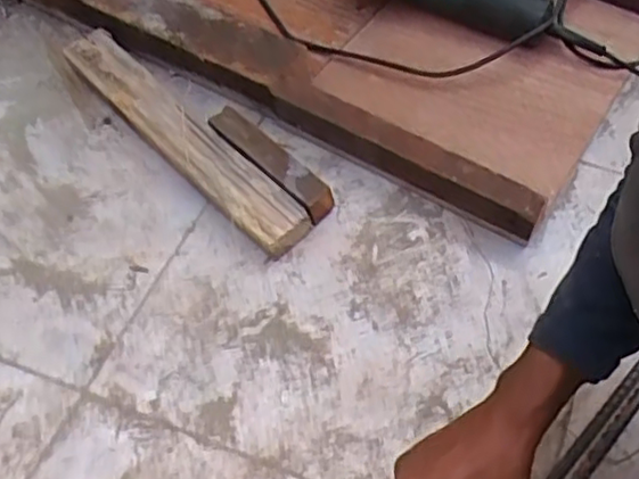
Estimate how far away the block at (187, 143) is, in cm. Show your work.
Edge pixels: (74, 40), (298, 243)
True size ≈ 32.0 cm
Size in pixels = √((298 − 74)² + (243 − 40)²) = 302 px
Focal length ≈ 740 px
Depth = focal length × true size ÷ size in pixels = 740 × 32.0 ÷ 302 = 78.4 cm
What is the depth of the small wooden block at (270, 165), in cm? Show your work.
Edge pixels: (220, 110), (329, 213)
True size ≈ 15.3 cm
Size in pixels = √((329 − 220)² + (213 − 110)²) = 150 px
Depth = focal length × true size ÷ size in pixels = 740 × 15.3 ÷ 150 = 75.5 cm
